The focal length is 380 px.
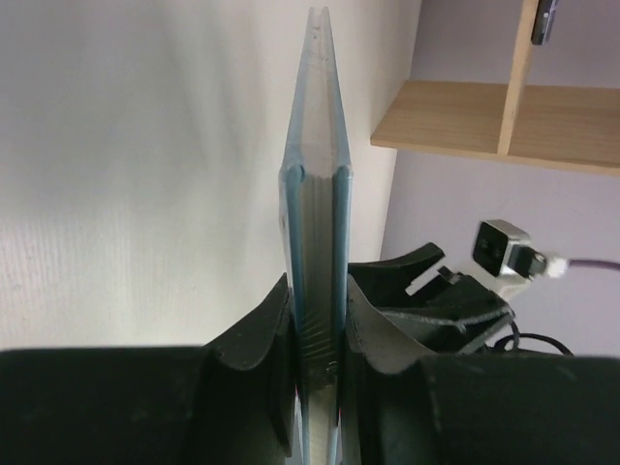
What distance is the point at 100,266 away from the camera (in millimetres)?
254

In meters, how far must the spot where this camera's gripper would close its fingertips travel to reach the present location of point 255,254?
0.273

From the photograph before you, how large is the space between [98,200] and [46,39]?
0.092 meters

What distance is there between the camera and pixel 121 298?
275 millimetres

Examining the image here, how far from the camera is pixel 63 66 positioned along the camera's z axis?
20.8cm

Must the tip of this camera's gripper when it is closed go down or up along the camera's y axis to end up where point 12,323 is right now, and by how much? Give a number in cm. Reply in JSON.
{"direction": "down", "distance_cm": 3.2}

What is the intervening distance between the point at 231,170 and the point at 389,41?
428 mm

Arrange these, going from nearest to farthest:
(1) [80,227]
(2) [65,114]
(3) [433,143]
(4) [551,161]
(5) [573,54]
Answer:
(2) [65,114] → (1) [80,227] → (4) [551,161] → (3) [433,143] → (5) [573,54]

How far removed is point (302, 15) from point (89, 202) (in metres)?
0.290

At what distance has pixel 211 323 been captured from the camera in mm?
373

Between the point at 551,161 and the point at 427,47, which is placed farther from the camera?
the point at 427,47

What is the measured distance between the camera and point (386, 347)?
0.076m

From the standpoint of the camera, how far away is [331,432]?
108mm

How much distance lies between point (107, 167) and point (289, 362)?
8.30 inches

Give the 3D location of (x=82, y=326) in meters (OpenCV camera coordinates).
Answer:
(-0.156, 0.063, 0.252)

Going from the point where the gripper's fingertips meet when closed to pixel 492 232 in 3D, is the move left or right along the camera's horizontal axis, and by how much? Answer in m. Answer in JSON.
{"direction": "right", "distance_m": 0.155}

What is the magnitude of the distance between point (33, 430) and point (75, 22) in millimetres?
248

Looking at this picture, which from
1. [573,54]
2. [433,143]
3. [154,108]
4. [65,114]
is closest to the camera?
[65,114]

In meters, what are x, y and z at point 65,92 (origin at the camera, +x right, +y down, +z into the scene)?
(-0.141, -0.079, 0.211)

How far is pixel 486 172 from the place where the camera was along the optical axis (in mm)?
755

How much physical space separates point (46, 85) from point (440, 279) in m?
0.325

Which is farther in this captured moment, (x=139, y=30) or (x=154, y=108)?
(x=154, y=108)

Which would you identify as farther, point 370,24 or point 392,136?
point 392,136

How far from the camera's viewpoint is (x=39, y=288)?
222mm

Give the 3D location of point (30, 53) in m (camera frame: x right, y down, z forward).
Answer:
(-0.147, -0.093, 0.193)

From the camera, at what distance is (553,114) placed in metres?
0.586

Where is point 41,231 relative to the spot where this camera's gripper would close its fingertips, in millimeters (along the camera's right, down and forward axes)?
(-159, -20, 67)
